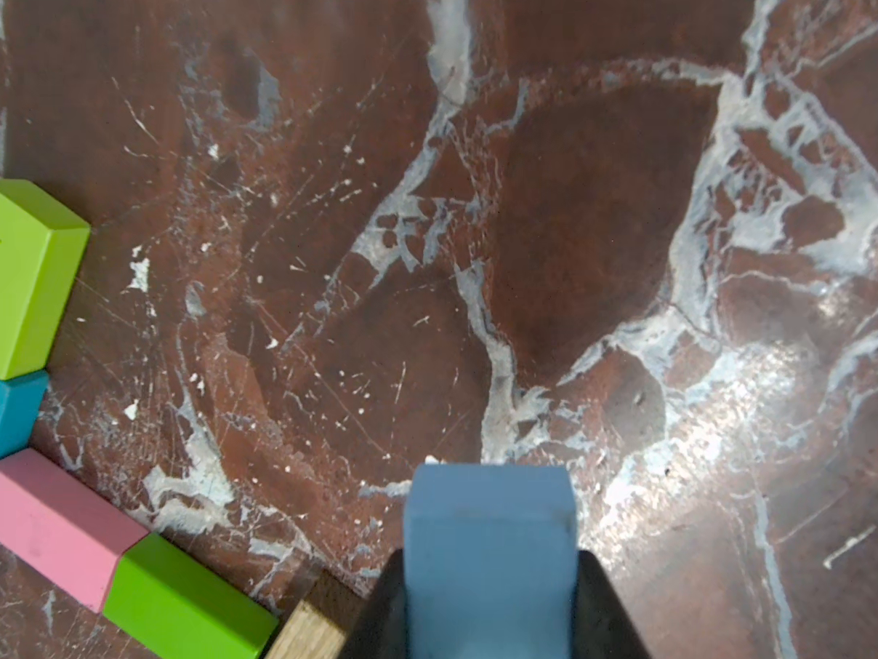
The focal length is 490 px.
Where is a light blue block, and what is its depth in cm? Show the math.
Position in the image: (487, 518)
Endpoints: (407, 594), (573, 594)
Size in pixels = 573 - 407 = 166 px
Real size ≈ 2.8 cm
Depth = focal length · real size / size in pixels = 490 · 2.8 / 166 = 8.3 cm
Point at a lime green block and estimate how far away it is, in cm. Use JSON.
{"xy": [27, 240], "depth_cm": 16.4}
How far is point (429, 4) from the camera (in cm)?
14.0
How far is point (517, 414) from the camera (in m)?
0.155
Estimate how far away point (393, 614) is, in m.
0.076
